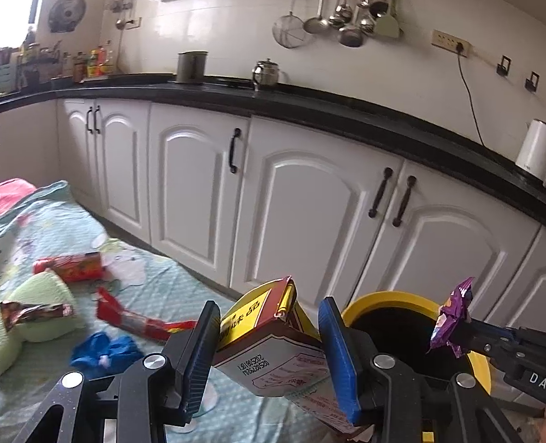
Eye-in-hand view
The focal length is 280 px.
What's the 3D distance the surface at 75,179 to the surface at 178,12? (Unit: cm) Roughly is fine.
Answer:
110
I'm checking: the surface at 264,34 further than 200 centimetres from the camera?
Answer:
no
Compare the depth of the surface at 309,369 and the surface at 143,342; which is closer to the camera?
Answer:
surface at 309,369
